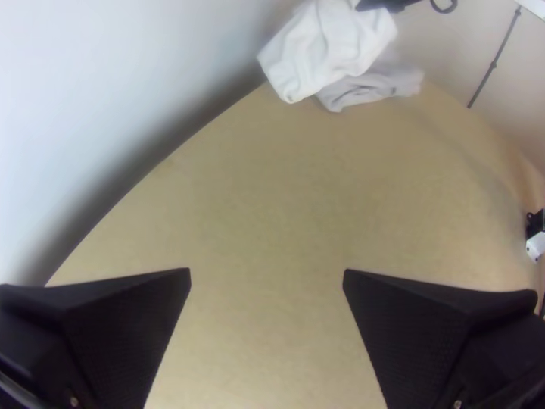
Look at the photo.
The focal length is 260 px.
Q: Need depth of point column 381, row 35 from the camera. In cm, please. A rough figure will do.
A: 36 centimeters.
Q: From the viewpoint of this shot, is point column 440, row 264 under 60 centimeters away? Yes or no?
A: Yes.
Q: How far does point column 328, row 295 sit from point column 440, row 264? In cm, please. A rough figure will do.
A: 19 centimeters.
